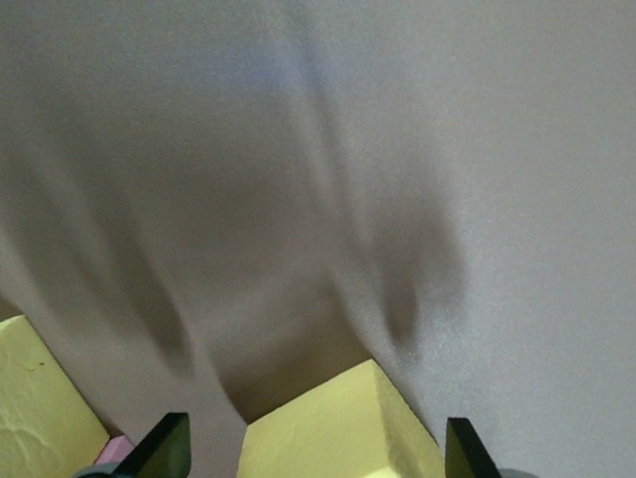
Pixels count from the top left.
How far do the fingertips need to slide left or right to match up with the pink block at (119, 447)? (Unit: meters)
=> 0.085 meters left
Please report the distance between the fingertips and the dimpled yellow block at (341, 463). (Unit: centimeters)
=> approximately 3.5 centimeters
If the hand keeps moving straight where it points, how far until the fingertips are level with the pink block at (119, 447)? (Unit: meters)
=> approximately 0.017 meters
